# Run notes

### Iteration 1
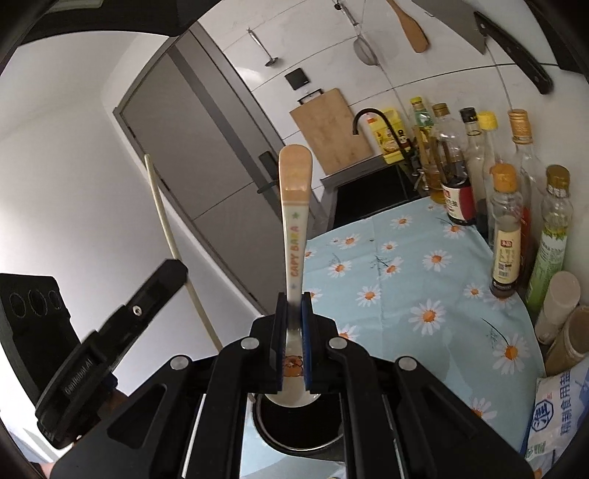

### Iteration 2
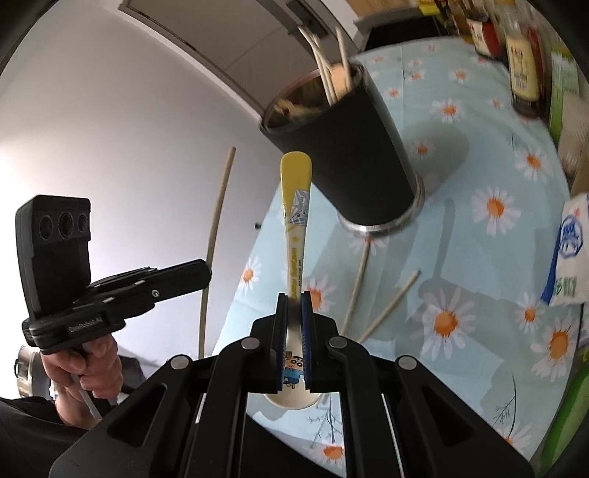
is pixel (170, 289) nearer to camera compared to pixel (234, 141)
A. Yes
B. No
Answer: A. Yes
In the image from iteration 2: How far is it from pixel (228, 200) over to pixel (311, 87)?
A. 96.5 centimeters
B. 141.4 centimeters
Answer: B. 141.4 centimeters
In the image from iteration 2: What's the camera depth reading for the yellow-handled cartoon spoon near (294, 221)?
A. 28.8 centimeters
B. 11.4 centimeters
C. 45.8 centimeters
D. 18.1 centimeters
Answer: B. 11.4 centimeters
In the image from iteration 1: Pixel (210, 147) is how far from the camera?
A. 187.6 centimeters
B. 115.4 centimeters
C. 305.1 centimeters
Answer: B. 115.4 centimeters
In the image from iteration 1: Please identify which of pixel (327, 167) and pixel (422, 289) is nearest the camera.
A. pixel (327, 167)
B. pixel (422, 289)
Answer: B. pixel (422, 289)
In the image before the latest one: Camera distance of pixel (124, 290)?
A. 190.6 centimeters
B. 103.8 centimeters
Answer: B. 103.8 centimeters
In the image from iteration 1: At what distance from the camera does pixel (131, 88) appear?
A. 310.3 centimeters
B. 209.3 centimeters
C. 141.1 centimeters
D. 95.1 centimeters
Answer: D. 95.1 centimeters
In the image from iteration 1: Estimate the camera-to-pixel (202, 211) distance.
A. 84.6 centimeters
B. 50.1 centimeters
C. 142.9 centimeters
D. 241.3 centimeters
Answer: C. 142.9 centimeters
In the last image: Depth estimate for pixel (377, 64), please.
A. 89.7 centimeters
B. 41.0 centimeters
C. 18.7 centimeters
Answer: B. 41.0 centimeters
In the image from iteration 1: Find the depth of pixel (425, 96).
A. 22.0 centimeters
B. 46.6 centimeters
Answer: B. 46.6 centimeters
